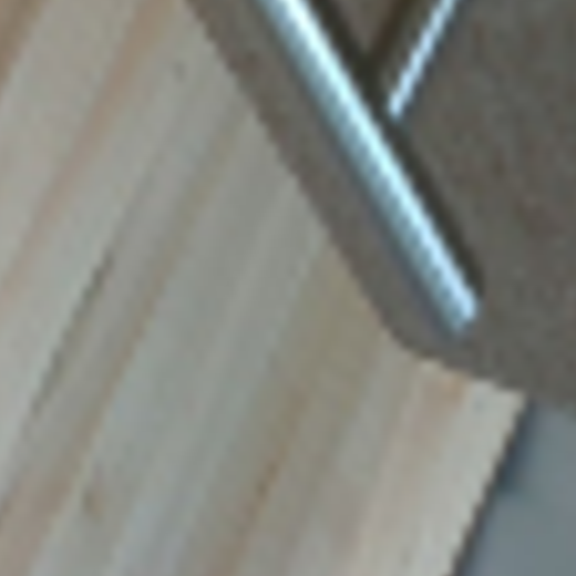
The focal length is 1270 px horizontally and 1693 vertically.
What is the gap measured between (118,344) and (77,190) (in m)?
0.054

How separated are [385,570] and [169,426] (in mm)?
162

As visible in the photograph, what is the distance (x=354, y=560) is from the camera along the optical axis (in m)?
0.651

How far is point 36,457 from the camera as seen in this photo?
525 mm

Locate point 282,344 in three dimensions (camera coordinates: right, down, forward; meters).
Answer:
(-0.002, 0.020, 0.600)

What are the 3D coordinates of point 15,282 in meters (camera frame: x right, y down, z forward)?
(-0.108, -0.001, 0.507)

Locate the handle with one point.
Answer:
(282, 36)

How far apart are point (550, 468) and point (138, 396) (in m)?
0.284

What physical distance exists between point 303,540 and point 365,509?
0.042 metres

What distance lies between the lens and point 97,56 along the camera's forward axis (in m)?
0.515

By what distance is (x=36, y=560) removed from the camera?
533 mm

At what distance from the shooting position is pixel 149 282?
21.51 inches

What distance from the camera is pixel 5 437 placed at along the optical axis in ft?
1.688

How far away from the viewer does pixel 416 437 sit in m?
0.668

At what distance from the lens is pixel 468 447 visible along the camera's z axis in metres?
0.697
